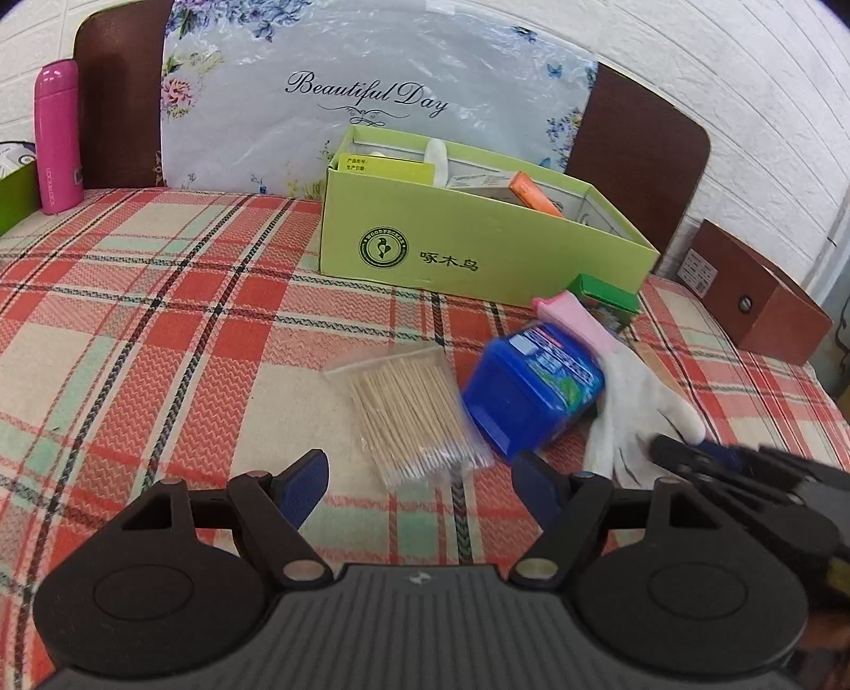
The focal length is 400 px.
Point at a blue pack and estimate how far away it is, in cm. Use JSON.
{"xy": [532, 381], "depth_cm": 18.5}
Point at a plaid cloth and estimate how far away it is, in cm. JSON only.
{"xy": [169, 327], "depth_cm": 22.1}
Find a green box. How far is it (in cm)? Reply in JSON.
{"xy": [615, 308], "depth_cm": 27.1}
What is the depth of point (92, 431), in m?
0.15
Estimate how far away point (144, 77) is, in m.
0.28
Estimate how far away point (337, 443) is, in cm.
19.5
